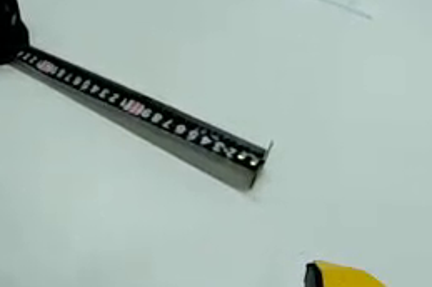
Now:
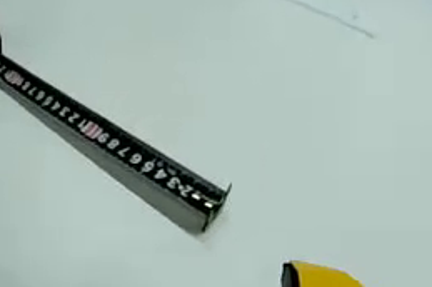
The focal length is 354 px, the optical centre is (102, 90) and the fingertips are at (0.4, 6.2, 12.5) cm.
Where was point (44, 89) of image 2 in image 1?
[80, 74]
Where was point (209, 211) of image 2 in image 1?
[255, 168]
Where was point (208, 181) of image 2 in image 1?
[250, 142]
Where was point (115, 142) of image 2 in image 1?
[159, 116]
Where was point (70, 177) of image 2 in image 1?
[115, 151]
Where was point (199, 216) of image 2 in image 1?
[246, 173]
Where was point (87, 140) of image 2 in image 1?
[131, 117]
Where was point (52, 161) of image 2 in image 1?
[95, 138]
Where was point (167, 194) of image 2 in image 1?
[214, 157]
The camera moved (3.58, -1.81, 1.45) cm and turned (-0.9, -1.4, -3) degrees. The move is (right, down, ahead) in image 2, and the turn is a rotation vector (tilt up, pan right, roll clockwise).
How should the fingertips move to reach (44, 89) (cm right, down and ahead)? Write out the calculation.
Same point in image 1: (80, 74)
Lens distortion: small
Corrected for the turn = (80, 74) rotated by (0.9, 1.4, 3) degrees = (90, 68)
Disparity in x = 90 - 44 = 46 px
Pixels from centre = 90 - 102 = -12 px
Depth = (focal length · move right - pixels from centre · move ahead) / disparity = (354 · 3.58 - (-12) · 1.45) / 46 = (1267.32 - (-17.4)) / 46 = 1284.72 / 46 = 27.9 cm
Right of the camera = (x - centre x) · depth / focal length = (44 - 102) · 27.9 / 354 = -4.6 cm
Down from the camera = (y - centre y) · depth / focal length = (89 - 90) · 27.9 / 354 = -0.1 cm
From the fingertips = (right, down, depth) - fingertips = (-4.6, -0.1, 27.9) - (0.4, 6.2, 12.5) = (-5.0, -6.3, 15.4) cm
Between the fingers? no
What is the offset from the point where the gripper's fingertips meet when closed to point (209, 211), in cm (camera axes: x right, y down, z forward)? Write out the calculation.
Same point in image 1: (255, 168)
Lens distortion: too large to triangulate
Depth ≈ 18.1 cm
Right of the camera ≈ 5.9 cm
Down from the camera ≈ 6.6 cm
From the fingertips = (right, down, depth) - fingertips = (5.9, 6.6, 18.1) - (0.4, 6.2, 12.5) = (5.5, 0.4, 5.6) cm
Between the fingers? no
